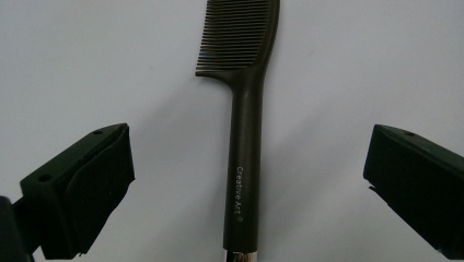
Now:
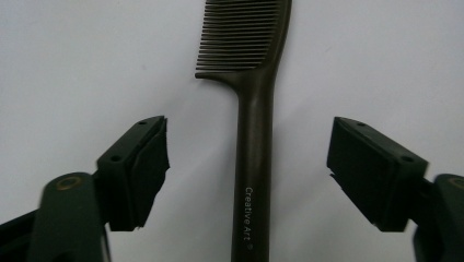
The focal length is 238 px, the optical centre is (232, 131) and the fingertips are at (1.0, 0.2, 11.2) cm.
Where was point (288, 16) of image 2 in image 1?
[277, 16]
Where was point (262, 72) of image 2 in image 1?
[253, 69]
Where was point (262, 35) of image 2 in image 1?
[254, 33]
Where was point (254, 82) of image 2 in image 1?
[246, 79]
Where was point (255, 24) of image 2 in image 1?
[248, 26]
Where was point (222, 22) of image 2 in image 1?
[220, 21]
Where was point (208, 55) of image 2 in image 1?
[206, 54]
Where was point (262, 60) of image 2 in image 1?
[254, 57]
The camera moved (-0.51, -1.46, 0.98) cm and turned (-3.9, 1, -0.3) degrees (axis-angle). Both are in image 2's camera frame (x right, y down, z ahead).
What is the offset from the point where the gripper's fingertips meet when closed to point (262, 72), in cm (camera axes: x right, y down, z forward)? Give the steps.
Match in image 1: (253, 69)
Lens distortion: small
Corrected for the turn = (253, 69) rotated by (3.9, -1, 0.3) degrees = (250, 52)
Parallax in y = 52 - 72 = -20 px
Pixels from centre = 52 - 131 = -79 px
Depth = (focal length × move down - pixels from centre × move ahead) / parallax = (238 × (-1.46) - (-79) × 0.98) / (-20) = (-347.48 - (-77.42)) / (-20) = -270.06 / (-20) = 13.5 cm
Right of the camera = (x - centre x) × depth / focal length = (262 - 232) × 13.5 / 238 = 1.7 cm
Down from the camera = (y - centre y) × depth / focal length = (72 - 131) × 13.5 / 238 = -3.3 cm
From the fingertips = (right, down, depth) - fingertips = (1.7, -3.3, 13.5) - (1.0, 0.2, 11.2) = (0.7, -3.5, 2.3) cm
Between the fingers? no
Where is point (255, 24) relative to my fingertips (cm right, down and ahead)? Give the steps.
Match in image 1: (248, 26)
Lens distortion: small
Corrected for the turn = (248, 26) rotated by (3.9, -1, 0.3) degrees = (245, 6)
Parallax in y = 6 - 24 = -18 px
Pixels from centre = 6 - 131 = -125 px
Depth = (focal length × move down - pixels from centre × move ahead) / parallax = (238 × (-1.46) - (-125) × 0.98) / (-18) = (-347.48 - (-122.5)) / (-18) = -224.98 / (-18) = 12.5 cm
Right of the camera = (x - centre x) × depth / focal length = (255 - 232) × 12.5 / 238 = 1.2 cm
Down from the camera = (y - centre y) × depth / focal length = (24 - 131) × 12.5 / 238 = -5.6 cm
From the fingertips = (right, down, depth) - fingertips = (1.2, -5.6, 12.5) - (1.0, 0.2, 11.2) = (0.2, -5.8, 1.3) cm
Between the fingers? no
